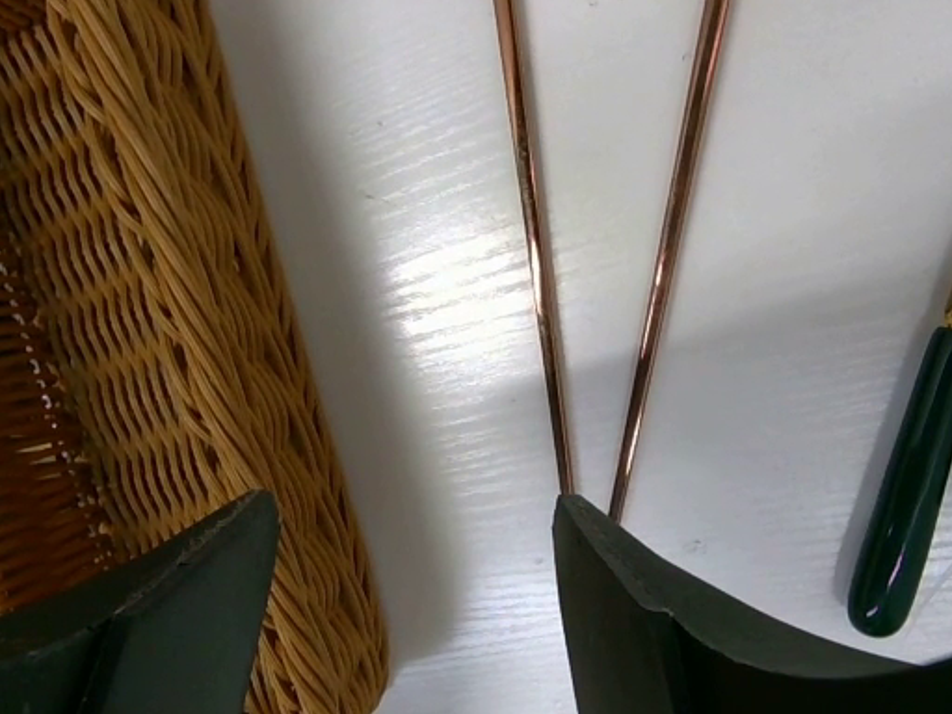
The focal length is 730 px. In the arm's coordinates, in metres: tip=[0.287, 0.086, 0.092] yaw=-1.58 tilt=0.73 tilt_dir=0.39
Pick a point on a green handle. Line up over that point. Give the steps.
Green handle: pixel (913, 476)
Spot straight below the gripper: (509, 428)
Offset right in the picture ≈ 0.107 m
Offset up in the picture ≈ -0.003 m
Picture right, in the arm's axes = (cos(yaw), sin(yaw)) = (cos(-1.58), sin(-1.58)) = (-0.009, -1.000)
Picture up, in the arm's axes = (-sin(yaw), cos(yaw)) = (1.000, -0.009)
Move = offset right · picture right + offset up · picture up = 0.107 · (-0.009, -1.000) + (-0.003) · (1.000, -0.009) = (-0.004, -0.107) m
Target = tip + move = (0.287, 0.086) + (-0.004, -0.107) = (0.283, -0.021) m
Length of the move = √((-0.004)² + (-0.107)²) = 0.107 m
Lined up to begin with (within 0.02 m)? 0.107 ≥ 0.02, so no
